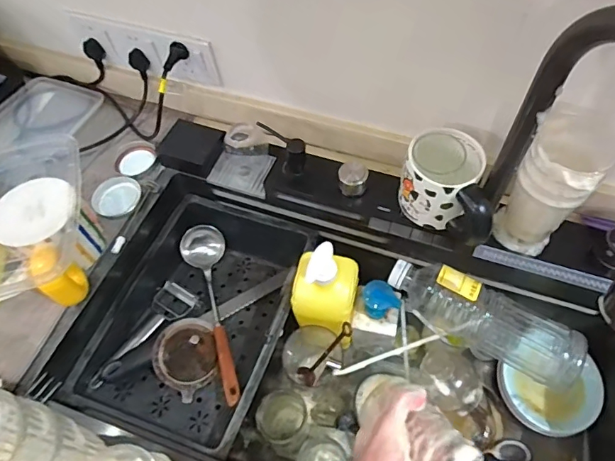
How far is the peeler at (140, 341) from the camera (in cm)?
67.1
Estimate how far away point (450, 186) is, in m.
0.559
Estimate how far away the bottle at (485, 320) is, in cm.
60.8
